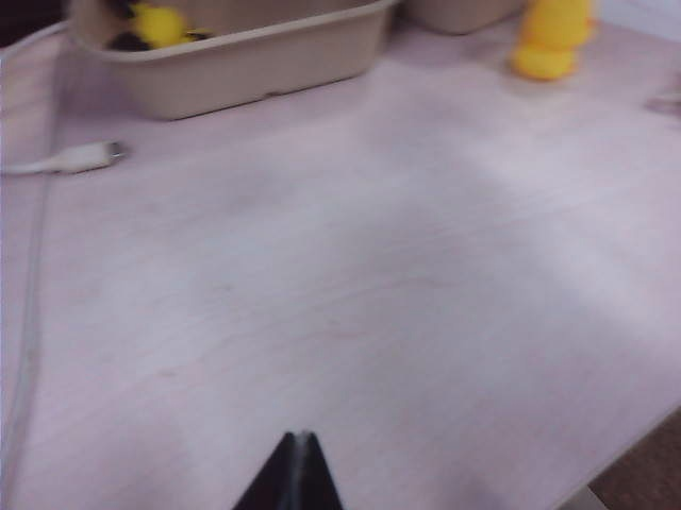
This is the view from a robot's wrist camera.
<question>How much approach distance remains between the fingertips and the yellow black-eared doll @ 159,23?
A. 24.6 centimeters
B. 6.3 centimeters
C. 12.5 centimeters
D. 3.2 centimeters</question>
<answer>A</answer>
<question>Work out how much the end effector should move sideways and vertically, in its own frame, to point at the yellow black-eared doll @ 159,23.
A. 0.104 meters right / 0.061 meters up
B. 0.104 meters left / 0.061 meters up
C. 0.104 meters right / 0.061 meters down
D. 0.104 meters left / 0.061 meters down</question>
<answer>B</answer>
